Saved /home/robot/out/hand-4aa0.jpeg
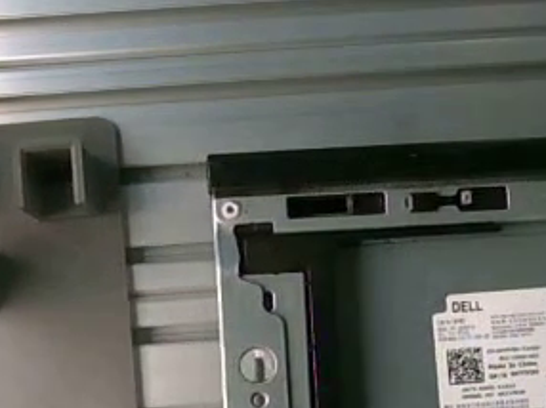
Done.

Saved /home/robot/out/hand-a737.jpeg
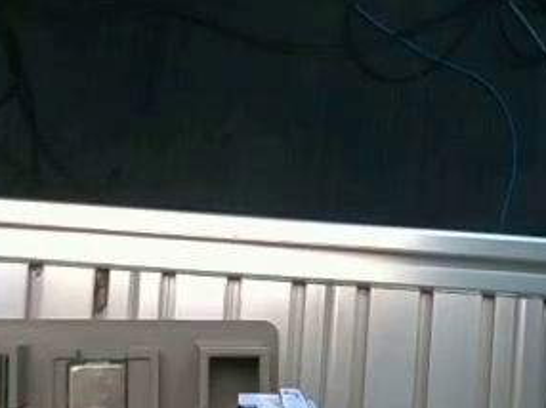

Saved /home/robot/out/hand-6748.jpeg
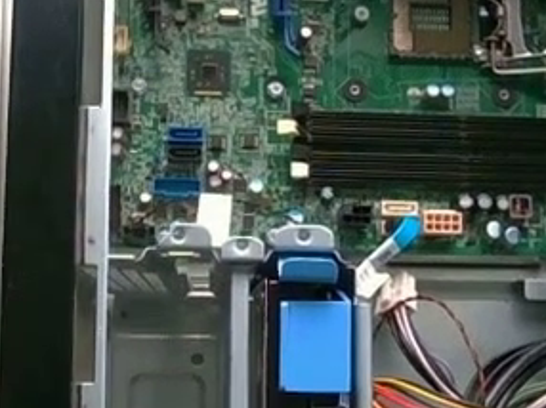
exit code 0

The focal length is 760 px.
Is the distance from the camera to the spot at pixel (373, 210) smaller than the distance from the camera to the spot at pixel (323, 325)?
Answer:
No
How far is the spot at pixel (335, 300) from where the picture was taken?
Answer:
Depth: 8.8 inches.
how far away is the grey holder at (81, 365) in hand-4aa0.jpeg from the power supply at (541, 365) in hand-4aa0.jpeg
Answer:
Approximately 8.8 inches.
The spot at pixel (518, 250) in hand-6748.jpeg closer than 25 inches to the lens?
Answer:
Yes
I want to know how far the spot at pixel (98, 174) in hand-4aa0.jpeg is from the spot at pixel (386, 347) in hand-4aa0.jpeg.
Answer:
Roughly 7.6 inches.
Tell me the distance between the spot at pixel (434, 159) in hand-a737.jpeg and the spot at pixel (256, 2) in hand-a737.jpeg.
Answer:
Around 16.3 inches.
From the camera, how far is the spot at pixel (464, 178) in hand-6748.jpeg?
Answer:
About 14.4 inches.
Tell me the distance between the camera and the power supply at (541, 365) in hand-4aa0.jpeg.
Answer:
The power supply at (541, 365) in hand-4aa0.jpeg sits about 8.3 inches away.
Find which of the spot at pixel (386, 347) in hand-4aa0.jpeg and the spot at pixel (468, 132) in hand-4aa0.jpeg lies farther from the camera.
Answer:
The spot at pixel (468, 132) in hand-4aa0.jpeg is further away.
